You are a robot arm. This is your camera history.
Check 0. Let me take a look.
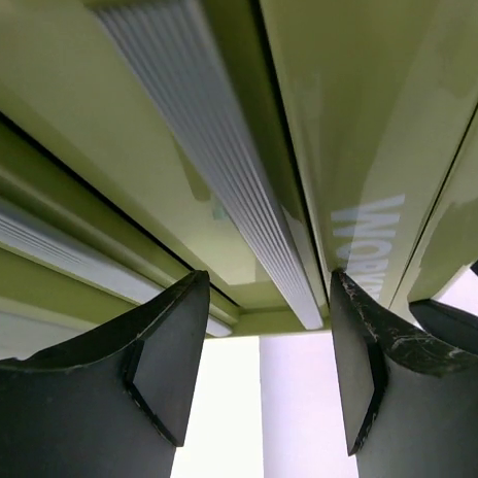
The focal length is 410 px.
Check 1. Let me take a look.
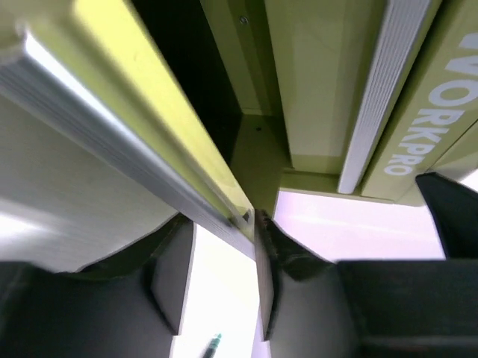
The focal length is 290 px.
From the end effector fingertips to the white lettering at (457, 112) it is 117 mm.
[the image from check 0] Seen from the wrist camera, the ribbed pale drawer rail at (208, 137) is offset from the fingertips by 7 mm to the left.
